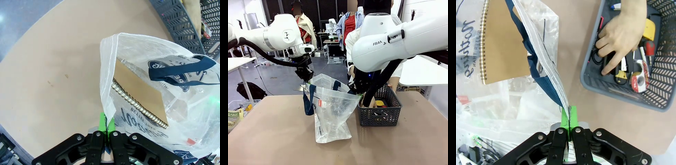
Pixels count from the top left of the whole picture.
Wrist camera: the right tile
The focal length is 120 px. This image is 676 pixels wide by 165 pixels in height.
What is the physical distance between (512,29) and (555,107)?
242 millimetres

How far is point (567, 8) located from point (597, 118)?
1.092ft

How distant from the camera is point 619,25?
8.76 inches

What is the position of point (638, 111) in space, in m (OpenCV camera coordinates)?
(0.230, 0.084, 0.346)

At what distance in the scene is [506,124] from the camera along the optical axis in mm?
386

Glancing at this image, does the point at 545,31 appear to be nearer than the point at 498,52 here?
No

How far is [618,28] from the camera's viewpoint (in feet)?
0.74

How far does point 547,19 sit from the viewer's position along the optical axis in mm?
317

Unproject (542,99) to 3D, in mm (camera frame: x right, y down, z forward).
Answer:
(-68, 43, 355)

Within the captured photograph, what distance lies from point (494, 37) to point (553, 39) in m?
0.16

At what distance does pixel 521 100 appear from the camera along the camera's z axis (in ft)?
1.19

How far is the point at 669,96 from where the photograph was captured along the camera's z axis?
0.22 m

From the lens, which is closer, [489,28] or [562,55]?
[489,28]

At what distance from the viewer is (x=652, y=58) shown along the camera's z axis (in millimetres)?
312

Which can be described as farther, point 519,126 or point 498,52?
point 519,126

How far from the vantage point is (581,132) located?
96 mm

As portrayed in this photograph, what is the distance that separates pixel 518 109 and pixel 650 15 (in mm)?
519
